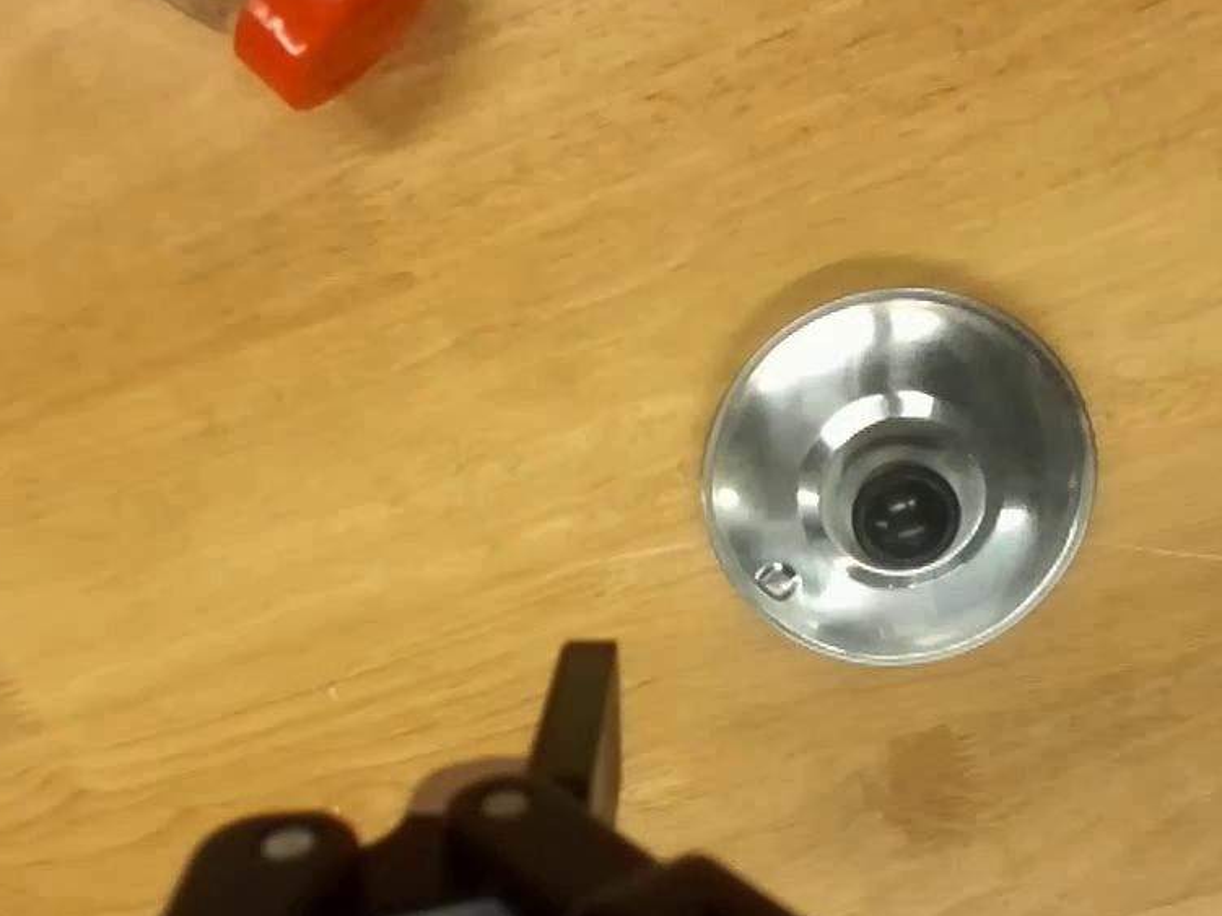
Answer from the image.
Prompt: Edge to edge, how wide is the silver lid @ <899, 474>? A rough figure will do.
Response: Around 9 centimetres, I'd say.

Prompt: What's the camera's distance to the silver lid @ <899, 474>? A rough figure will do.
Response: It's 27 centimetres away.

